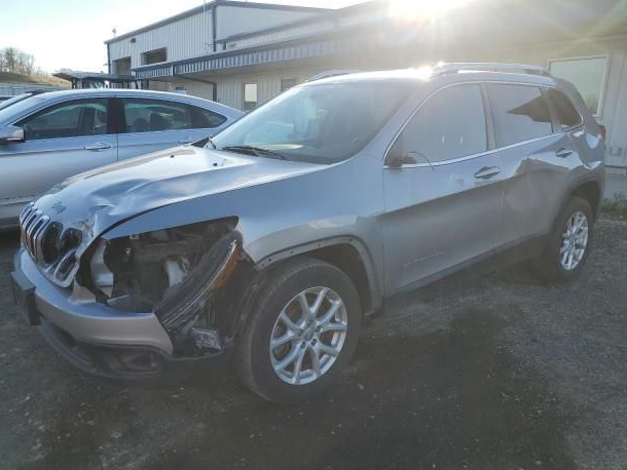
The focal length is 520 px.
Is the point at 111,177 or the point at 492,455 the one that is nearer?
the point at 492,455

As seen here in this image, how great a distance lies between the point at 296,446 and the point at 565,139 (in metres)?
3.48

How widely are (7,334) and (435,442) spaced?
9.67ft

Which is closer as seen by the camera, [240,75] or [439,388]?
[439,388]

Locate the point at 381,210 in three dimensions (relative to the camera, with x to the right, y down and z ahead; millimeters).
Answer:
(385, -136, 2901)

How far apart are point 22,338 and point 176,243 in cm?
187

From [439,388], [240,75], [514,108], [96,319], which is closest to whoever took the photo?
[96,319]

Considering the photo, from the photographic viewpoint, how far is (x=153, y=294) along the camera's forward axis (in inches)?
94.0

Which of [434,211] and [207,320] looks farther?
[434,211]

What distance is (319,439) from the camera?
2.53m

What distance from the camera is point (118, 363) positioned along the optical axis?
235 cm

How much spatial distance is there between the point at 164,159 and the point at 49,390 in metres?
1.54

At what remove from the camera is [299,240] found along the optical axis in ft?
8.41

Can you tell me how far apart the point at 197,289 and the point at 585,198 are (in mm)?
4073

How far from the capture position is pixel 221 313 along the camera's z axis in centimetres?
243

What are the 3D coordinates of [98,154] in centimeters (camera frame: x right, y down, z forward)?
(-234, -88, 564)

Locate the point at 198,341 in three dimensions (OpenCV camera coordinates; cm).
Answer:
(-52, 49, 235)

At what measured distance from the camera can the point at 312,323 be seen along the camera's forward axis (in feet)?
8.97

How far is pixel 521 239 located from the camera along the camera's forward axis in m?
4.01

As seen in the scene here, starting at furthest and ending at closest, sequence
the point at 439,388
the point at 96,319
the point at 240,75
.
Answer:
the point at 240,75 > the point at 439,388 > the point at 96,319

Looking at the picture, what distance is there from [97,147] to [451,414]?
467 cm

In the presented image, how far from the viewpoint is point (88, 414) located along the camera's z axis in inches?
107

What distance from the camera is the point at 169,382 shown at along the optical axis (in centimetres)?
234
